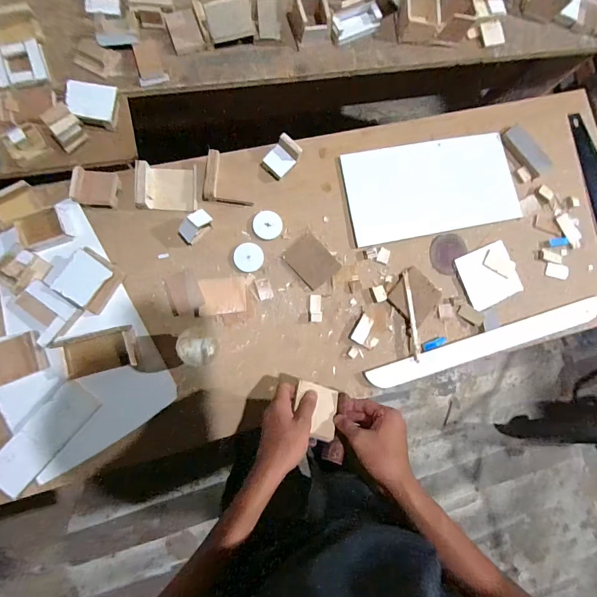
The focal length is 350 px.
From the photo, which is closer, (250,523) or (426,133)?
(250,523)

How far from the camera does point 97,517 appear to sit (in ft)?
4.036

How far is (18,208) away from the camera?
621mm

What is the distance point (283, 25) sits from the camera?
689 mm

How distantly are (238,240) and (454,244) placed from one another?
43.4 cm

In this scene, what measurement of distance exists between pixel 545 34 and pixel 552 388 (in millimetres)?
1348

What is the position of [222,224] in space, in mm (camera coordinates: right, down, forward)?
(-146, -141, 678)

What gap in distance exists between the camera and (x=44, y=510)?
3.795 ft

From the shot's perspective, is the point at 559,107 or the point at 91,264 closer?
the point at 91,264

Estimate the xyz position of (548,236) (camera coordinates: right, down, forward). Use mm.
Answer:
(525, -130, 743)

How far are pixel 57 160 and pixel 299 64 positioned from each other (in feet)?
1.608

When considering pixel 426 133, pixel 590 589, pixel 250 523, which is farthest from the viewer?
pixel 590 589

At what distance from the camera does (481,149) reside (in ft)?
2.456

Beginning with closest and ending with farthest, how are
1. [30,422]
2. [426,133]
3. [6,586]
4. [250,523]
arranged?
[250,523] < [30,422] < [426,133] < [6,586]

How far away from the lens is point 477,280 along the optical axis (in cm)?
70.4

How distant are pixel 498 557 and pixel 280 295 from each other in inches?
59.67

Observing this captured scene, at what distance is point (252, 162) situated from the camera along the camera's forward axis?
69.5 centimetres

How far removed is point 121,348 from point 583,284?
3.015 feet

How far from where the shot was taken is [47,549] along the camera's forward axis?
1.169 m

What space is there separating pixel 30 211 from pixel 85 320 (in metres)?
0.219

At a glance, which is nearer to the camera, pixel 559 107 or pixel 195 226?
pixel 195 226

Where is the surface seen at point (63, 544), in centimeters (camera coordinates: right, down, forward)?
(-79.1, 82.5, 119.0)

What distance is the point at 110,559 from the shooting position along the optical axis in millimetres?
1239
